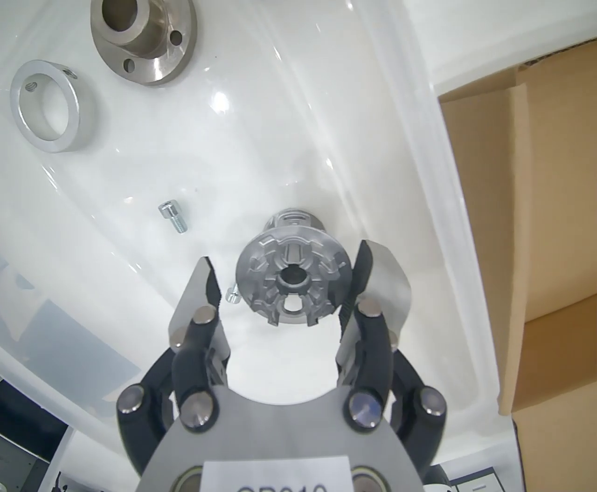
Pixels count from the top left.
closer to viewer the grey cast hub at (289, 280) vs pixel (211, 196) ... the grey cast hub at (289, 280)
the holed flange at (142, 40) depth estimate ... 10.0 cm
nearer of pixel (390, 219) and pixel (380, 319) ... pixel (380, 319)
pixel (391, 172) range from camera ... 14.3 cm
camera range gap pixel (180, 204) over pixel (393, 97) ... 3.3 cm
